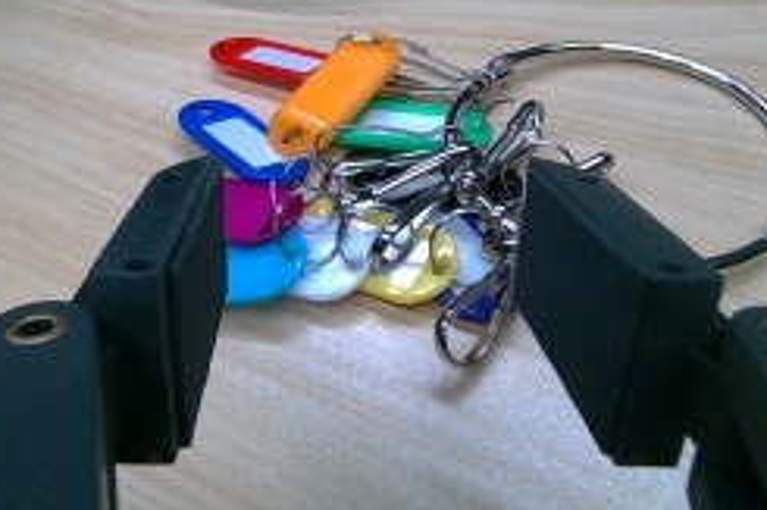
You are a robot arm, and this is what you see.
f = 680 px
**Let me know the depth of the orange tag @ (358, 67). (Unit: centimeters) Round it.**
~19 cm

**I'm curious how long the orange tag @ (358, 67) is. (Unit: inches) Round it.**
~2 in

